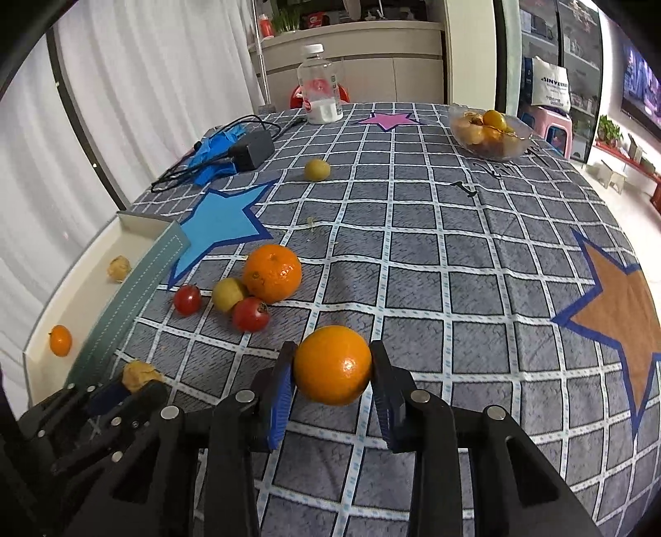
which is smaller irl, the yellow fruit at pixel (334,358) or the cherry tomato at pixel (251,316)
cherry tomato

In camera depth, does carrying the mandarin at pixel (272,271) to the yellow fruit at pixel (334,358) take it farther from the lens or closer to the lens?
closer

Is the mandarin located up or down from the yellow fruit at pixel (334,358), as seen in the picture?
up

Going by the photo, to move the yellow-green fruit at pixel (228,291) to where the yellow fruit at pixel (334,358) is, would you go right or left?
right

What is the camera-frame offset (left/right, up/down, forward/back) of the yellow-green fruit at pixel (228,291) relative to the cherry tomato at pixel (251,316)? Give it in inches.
0.8 left, 0.6 up and 0.4 forward

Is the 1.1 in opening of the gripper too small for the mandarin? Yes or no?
Yes.

